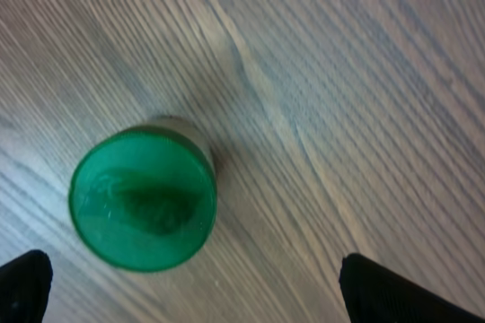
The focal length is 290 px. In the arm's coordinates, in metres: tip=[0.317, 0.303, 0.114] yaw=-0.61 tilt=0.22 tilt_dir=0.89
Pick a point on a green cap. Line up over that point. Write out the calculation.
Green cap: pixel (144, 189)
Going straight down, the gripper lands at: (201, 224)
Gap right in the picture ≈ -0.024 m
Gap up in the picture ≈ 0.016 m
Picture right, in the arm's axes = (cos(yaw), sin(yaw)) = (cos(-0.61), sin(-0.61)) = (0.820, -0.573)
Picture up, in the arm's axes = (-sin(yaw), cos(yaw)) = (0.573, 0.820)
Move = gap right · picture right + gap up · picture up = -0.024 · (0.820, -0.573) + 0.016 · (0.573, 0.820) = (-0.011, 0.027) m
Goal = tip + move = (0.317, 0.303) + (-0.011, 0.027) = (0.306, 0.330) m
Distance to move = √((-0.011)² + 0.027²) = 0.029 m
Already lined up (within 0.02 m)? 0.029 ≥ 0.02, so no
